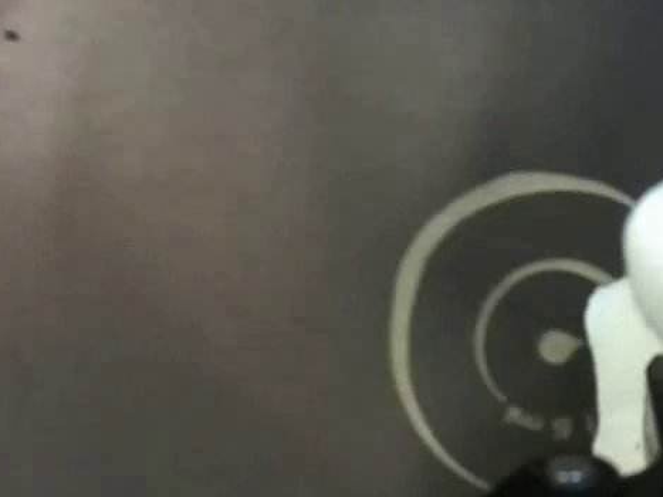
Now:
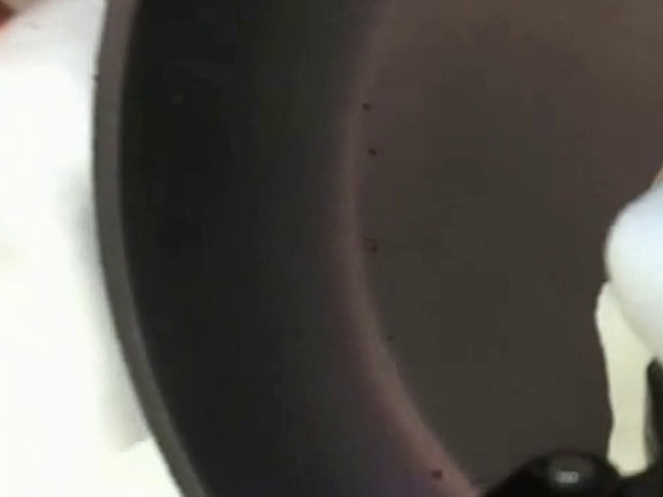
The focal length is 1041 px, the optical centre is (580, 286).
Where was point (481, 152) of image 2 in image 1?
[57, 294]
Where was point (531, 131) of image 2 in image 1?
[137, 259]
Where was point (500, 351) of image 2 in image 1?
out of view
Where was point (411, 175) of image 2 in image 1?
out of view
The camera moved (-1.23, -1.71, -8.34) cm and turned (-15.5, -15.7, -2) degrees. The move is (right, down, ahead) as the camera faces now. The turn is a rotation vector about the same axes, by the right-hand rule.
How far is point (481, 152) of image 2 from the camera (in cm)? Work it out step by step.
Match in image 1: (57, 294)
Lens distortion: small
Corrected for the turn = (57, 294) rotated by (15.5, 15.7, 2) degrees = (372, 4)
Disparity in y = 4 - 152 = -148 px
Pixels from centre = 4 - 286 = -282 px
Depth = (focal length * move down - pixels from centre * move ahead) / disparity = (1041 * (-1.71) - (-282) * (-8.34)) / (-148) = (-1780.11 - 2351.88) / (-148) = -4131.99 / (-148) = 27.9 cm
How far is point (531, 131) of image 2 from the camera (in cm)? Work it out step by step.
Match in image 1: (137, 259)
Lens distortion: small
Corrected for the turn = (137, 259) rotated by (15.5, 15.7, 2) degrees = (441, -31)
Disparity in y = -31 - 131 = -162 px
Pixels from centre = -31 - 286 = -317 px
Depth = (focal length * move down - pixels from centre * move ahead) / disparity = (1041 * (-1.71) - (-317) * (-8.34)) / (-162) = (-1780.11 - 2643.78) / (-162) = -4423.89 / (-162) = 27.3 cm
